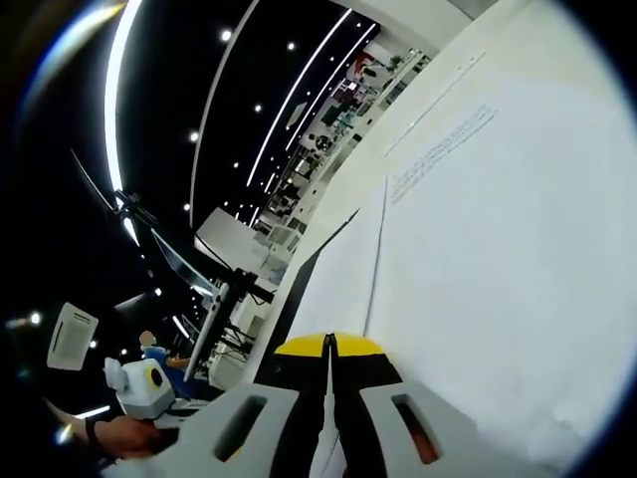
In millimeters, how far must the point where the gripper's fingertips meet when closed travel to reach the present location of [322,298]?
101

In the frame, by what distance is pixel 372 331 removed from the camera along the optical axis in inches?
4.48

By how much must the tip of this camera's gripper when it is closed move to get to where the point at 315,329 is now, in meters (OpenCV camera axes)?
(-0.015, 0.022, 0.069)

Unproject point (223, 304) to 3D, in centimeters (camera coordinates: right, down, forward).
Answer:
(-24.4, 14.3, 44.4)

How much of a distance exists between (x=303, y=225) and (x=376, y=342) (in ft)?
10.647

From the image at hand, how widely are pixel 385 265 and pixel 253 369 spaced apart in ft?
1.145

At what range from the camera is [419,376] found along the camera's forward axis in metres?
0.066

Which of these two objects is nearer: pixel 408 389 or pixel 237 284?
pixel 408 389

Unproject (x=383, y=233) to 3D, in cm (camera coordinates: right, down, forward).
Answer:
(4.9, -0.9, 17.6)

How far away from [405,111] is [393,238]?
437 mm

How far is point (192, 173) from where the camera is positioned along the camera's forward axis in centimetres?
305.2

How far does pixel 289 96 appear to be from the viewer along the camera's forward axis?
162.82 inches

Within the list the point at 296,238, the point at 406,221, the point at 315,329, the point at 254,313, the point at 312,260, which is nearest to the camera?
the point at 406,221

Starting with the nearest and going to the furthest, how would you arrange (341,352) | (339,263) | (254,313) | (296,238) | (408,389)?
1. (408,389)
2. (341,352)
3. (339,263)
4. (254,313)
5. (296,238)

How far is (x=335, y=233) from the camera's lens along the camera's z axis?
13.79 inches

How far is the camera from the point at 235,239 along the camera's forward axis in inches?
174.27

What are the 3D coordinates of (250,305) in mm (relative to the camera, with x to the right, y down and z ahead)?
(-722, 582, 1854)

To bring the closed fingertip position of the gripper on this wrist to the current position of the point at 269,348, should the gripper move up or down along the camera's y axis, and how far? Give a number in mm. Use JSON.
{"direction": "down", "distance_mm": 115}

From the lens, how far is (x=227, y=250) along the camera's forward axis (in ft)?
13.895

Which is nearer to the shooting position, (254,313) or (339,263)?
(339,263)

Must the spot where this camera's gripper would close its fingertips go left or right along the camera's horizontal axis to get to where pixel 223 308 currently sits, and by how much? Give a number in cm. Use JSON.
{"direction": "left", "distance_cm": 25.7}

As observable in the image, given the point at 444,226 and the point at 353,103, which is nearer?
the point at 444,226

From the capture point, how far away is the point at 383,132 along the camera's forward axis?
0.492m

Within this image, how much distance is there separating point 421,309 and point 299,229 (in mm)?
3264

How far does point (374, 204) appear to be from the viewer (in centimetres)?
23.9

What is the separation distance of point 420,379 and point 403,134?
36.2 centimetres

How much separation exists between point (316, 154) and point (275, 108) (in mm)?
1795
